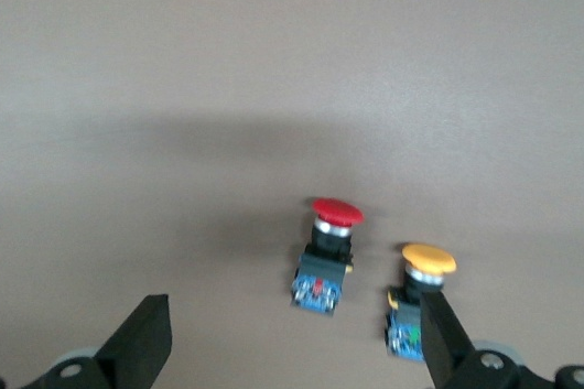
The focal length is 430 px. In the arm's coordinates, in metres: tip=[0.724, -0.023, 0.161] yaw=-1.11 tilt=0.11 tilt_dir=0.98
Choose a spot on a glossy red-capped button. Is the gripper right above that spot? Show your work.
Glossy red-capped button: pixel (336, 212)
Going straight down, the gripper lands at: (317, 224)
Gap right in the picture ≈ 0.014 m
Gap up in the picture ≈ 0.010 m
Picture right, in the arm's axes = (cos(yaw), sin(yaw)) = (cos(-1.11), sin(-1.11)) = (0.445, -0.896)
Picture up, in the arm's axes = (-sin(yaw), cos(yaw)) = (0.896, 0.445)
Move = gap right × picture right + gap up × picture up = 0.014 × (0.445, -0.896) + 0.010 × (0.896, 0.445) = (0.015, -0.008) m
Target = tip + move = (0.724, -0.023) + (0.015, -0.008) = (0.739, -0.031) m
Length of the move = √(0.015² + (-0.008)²) = 0.017 m
Lined up (within 0.02 m)? 0.017 < 0.02, so yes
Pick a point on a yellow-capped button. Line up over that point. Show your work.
Yellow-capped button: pixel (429, 259)
Going straight down, the gripper lands at: (317, 224)
Gap right in the picture ≈ 0.078 m
Gap up in the picture ≈ -0.024 m
Picture right, in the arm's axes = (cos(yaw), sin(yaw)) = (cos(-1.11), sin(-1.11)) = (0.445, -0.896)
Picture up, in the arm's axes = (-sin(yaw), cos(yaw)) = (0.896, 0.445)
Move = gap right × picture right + gap up × picture up = 0.078 × (0.445, -0.896) + (-0.024) × (0.896, 0.445) = (0.013, -0.081) m
Target = tip + move = (0.724, -0.023) + (0.013, -0.081) = (0.737, -0.104) m
Length of the move = √(0.013² + (-0.081)²) = 0.082 m
Lined up before the move (within 0.02 m)? 0.082 ≥ 0.02, so no
